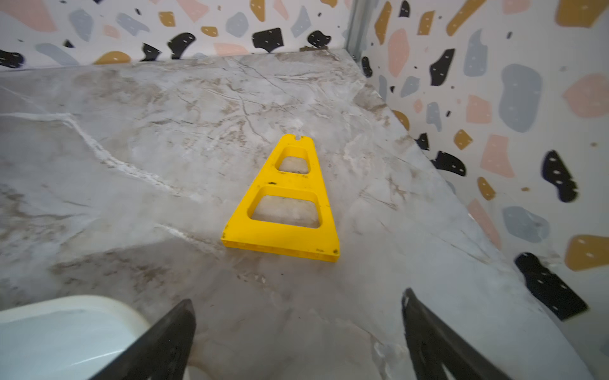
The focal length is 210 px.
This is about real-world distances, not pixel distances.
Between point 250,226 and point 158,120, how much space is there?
0.189 meters

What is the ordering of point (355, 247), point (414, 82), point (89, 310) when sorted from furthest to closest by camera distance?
point (414, 82)
point (355, 247)
point (89, 310)

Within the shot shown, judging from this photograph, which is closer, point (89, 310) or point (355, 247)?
point (89, 310)

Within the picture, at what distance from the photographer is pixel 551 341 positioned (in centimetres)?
16.3

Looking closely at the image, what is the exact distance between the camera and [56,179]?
0.207 meters

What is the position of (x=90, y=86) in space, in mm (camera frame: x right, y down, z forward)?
(-284, -129, 289)

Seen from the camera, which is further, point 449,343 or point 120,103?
point 120,103

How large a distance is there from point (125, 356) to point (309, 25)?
18.70 inches

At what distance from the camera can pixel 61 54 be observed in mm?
333

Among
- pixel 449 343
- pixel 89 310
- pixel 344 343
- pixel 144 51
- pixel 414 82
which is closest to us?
pixel 449 343

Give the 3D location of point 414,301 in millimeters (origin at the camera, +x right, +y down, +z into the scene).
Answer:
(47, 43, 88)

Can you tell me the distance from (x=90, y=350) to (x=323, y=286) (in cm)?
15.4

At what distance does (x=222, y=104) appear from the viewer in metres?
0.287

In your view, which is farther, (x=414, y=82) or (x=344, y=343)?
(x=414, y=82)

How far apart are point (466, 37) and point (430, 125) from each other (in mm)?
99

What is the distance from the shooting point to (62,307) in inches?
3.72

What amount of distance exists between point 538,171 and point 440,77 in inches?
5.97

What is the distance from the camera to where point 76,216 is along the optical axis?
18.8cm

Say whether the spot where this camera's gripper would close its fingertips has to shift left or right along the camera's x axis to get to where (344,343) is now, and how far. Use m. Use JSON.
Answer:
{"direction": "right", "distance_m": 0.030}

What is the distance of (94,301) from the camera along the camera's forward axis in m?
0.098

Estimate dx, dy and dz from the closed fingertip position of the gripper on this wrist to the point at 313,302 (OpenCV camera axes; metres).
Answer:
(0.009, 0.030, 0.067)

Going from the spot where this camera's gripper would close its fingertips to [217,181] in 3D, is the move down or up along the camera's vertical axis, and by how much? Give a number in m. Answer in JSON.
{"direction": "up", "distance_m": 0.057}

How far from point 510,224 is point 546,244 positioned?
3.0 cm

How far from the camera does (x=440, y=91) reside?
0.285 metres

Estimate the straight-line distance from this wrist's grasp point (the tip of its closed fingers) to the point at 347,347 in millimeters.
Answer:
79

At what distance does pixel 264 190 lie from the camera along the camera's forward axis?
20.2 cm

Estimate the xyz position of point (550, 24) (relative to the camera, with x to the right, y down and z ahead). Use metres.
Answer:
(0.212, -0.130, 0.181)
